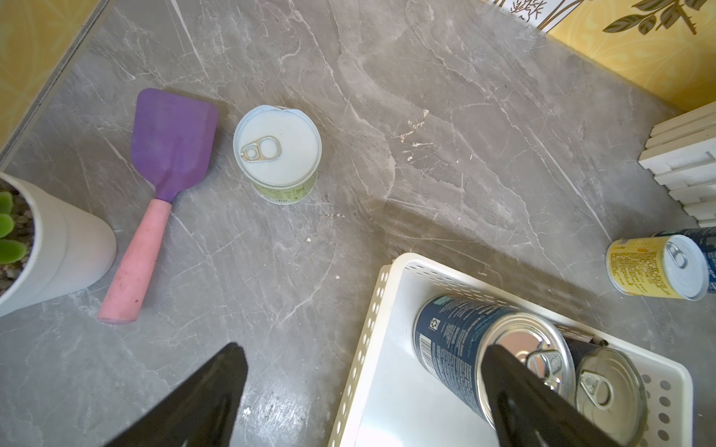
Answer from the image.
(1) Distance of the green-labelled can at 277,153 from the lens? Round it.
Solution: About 22 centimetres
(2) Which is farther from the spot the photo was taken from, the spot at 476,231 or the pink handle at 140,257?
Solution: The spot at 476,231
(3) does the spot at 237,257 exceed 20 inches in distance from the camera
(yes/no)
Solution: No
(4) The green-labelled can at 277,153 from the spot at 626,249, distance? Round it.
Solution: About 47 centimetres
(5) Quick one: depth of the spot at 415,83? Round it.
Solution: About 34 centimetres
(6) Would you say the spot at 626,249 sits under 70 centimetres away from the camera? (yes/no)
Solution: Yes
